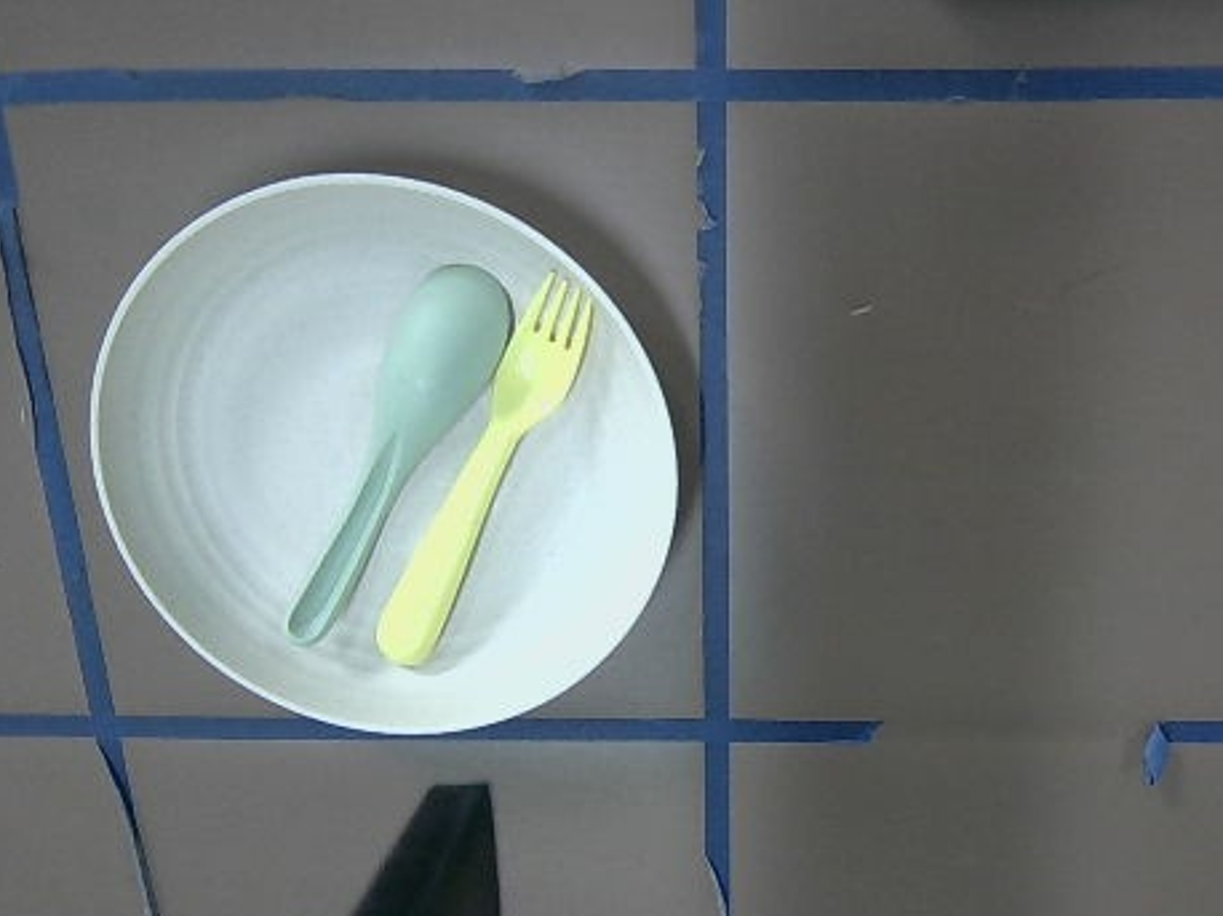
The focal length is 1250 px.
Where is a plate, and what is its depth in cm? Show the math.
Position in the image: (222, 455)
Edges: (169, 241), (594, 666)
Size in the image = sqrt((594 - 169)^2 + (666 - 241)^2) = 601 px
Actual size: about 19.7 cm
Distance = focal length * actual size / size in the image = 1250 * 19.7 / 601 = 41.0 cm
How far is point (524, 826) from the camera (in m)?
0.500
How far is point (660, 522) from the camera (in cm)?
43.2
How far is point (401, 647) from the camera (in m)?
0.455
